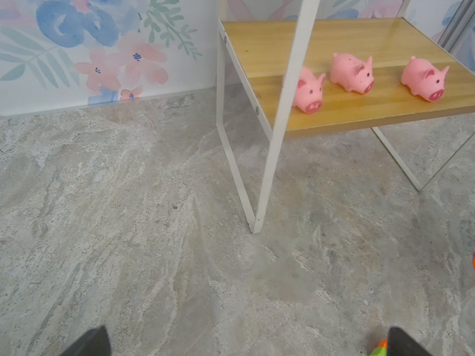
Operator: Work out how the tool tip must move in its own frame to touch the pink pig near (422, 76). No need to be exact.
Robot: right 19 centimeters; up 4 centimeters; forward 25 centimeters
